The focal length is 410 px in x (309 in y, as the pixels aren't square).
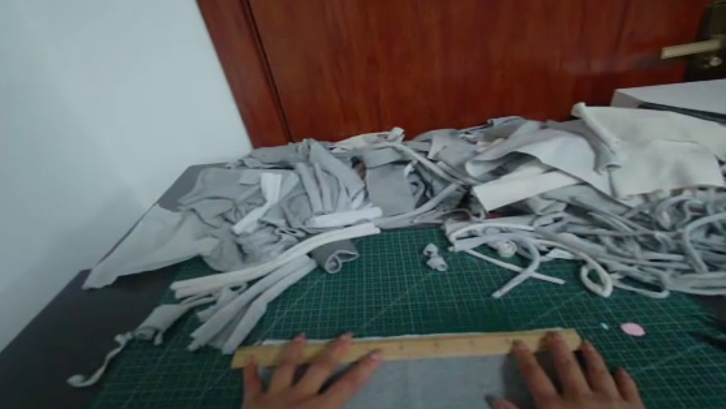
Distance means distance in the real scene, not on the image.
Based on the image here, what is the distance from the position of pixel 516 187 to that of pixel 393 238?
0.604 feet

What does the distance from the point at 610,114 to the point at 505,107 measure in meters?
0.31

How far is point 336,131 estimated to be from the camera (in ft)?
2.90

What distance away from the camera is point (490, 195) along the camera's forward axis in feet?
1.78

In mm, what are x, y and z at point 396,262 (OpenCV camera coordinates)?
(43, 95, 538)

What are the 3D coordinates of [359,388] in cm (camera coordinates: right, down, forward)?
(-0.3, 20.7, 38.8)

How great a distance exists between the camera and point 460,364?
407mm

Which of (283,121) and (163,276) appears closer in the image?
(163,276)

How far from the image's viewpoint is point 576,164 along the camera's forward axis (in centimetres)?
52.0

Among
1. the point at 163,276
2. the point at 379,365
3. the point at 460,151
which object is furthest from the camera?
the point at 460,151

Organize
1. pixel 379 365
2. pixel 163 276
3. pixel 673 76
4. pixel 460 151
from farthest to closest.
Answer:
1. pixel 673 76
2. pixel 460 151
3. pixel 163 276
4. pixel 379 365

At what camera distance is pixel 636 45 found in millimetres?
750

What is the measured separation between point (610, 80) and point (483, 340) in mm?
745

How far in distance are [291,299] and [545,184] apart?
1.193 ft

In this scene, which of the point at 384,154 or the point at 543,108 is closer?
the point at 384,154

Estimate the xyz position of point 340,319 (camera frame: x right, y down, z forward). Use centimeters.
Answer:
(-2.5, 16.1, 46.9)

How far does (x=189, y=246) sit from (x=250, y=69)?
474mm

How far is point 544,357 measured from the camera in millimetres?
390

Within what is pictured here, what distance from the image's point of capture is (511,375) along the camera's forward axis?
0.39 metres

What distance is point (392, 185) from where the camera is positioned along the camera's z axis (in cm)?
64.9

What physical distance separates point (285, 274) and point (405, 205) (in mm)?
224

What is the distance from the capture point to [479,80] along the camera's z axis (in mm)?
815

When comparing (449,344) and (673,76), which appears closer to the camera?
(449,344)
